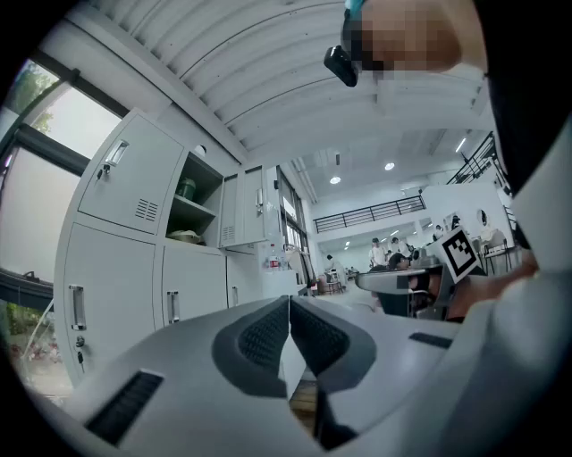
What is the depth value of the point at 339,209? 6201 mm or so.
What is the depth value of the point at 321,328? 70 mm or so.
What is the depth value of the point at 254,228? 575 mm or so.
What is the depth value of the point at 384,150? 3936 mm or so.
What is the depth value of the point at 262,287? 826 mm or so.
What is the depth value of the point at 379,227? 5381 mm or so.
